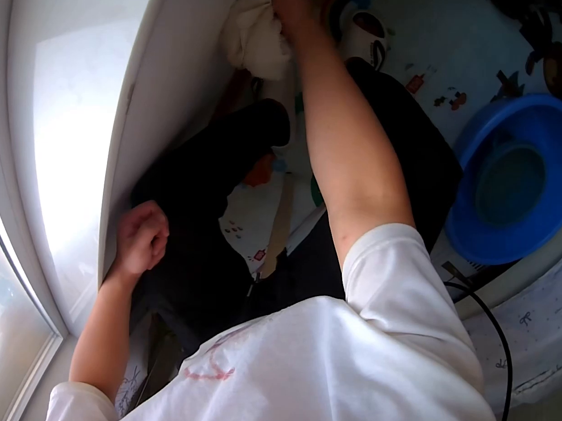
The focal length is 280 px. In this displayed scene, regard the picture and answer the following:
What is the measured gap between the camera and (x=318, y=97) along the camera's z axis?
277mm

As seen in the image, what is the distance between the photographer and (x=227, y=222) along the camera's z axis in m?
1.053

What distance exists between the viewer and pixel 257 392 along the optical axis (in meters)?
0.174

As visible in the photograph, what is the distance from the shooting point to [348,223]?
248 millimetres

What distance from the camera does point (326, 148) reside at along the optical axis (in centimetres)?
27.3

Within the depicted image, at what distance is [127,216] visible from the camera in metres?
0.313

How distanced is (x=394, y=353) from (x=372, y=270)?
70mm

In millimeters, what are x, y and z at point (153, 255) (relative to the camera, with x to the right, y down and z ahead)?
(-163, 59, 328)

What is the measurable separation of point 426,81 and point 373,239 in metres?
0.624

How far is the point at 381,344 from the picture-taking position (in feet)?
0.544

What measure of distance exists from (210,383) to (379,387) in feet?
0.480

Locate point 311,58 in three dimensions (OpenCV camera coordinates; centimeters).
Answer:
(3.9, -17.0, 27.9)

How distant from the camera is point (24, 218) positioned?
0.242 m

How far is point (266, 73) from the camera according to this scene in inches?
13.20

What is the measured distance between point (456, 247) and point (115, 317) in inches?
33.12

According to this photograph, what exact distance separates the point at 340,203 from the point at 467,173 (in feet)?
1.909

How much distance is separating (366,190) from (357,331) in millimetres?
125

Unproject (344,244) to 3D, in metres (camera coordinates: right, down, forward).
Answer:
(0.058, 0.031, 0.243)
